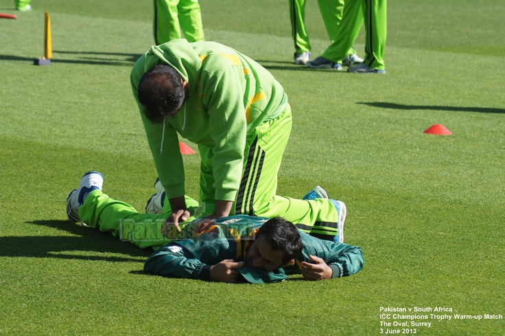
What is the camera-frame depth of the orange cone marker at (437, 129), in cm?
1442.2
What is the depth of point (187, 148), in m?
12.83
